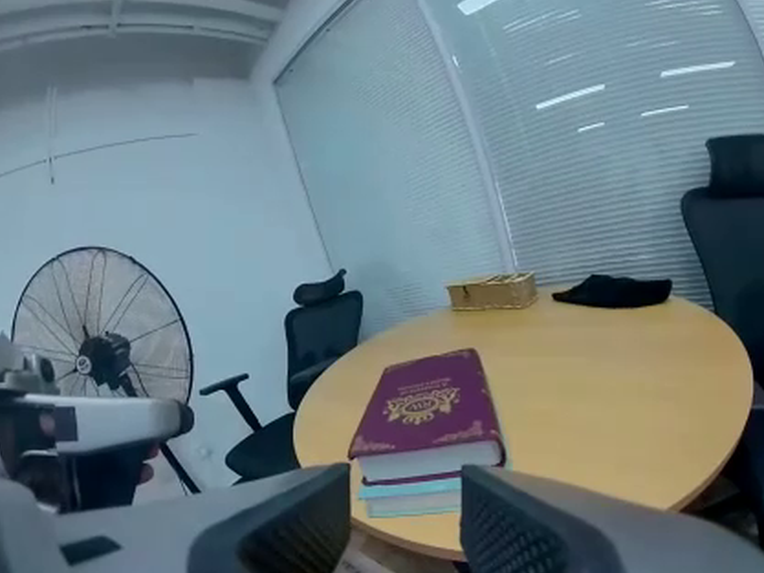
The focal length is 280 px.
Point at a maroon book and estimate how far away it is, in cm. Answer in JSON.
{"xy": [429, 421], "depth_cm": 29.1}
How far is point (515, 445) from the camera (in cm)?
31.5
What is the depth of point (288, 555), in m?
0.061
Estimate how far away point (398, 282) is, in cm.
138.3
